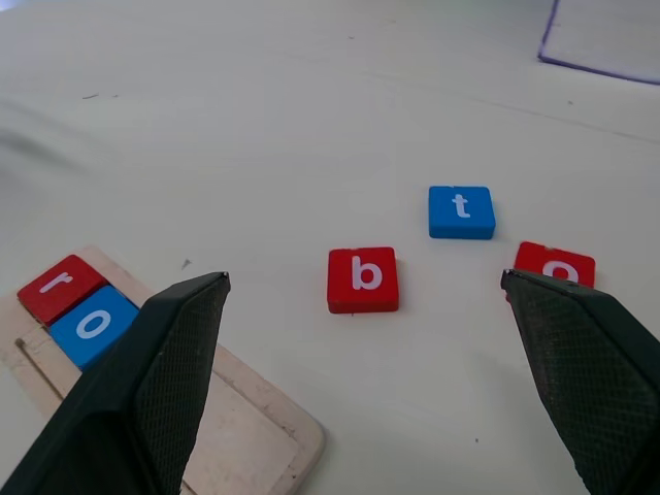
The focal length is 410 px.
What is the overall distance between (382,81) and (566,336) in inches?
11.16

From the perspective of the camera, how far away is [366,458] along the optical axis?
13.7 cm

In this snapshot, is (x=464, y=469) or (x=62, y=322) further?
(x=62, y=322)

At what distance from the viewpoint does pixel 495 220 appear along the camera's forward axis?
0.677 feet

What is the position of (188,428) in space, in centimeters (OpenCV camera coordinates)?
(-2.5, 3.3, 7.4)

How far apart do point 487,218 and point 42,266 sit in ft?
0.75

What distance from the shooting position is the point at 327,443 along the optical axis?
0.466 ft

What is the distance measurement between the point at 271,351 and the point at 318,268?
0.05m

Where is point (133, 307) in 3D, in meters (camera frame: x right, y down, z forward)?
(-0.085, 0.027, 0.180)

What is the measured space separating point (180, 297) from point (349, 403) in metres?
0.10

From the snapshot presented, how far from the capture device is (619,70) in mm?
293

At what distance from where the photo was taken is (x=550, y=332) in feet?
0.27

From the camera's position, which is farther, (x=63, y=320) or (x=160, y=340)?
(x=63, y=320)

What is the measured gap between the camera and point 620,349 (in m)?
0.06

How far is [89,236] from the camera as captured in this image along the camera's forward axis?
0.744 feet

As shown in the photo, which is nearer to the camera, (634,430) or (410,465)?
(634,430)

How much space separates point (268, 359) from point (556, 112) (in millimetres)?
248

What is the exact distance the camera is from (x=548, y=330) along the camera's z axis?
85 mm

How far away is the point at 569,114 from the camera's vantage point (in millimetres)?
267

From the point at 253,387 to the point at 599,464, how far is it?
4.50 inches

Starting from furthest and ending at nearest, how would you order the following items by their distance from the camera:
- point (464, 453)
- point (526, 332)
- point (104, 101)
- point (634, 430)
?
point (104, 101)
point (464, 453)
point (526, 332)
point (634, 430)

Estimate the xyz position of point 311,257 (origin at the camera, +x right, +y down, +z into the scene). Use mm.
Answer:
(-7, 5, 203)

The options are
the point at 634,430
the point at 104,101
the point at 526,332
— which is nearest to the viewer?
the point at 634,430
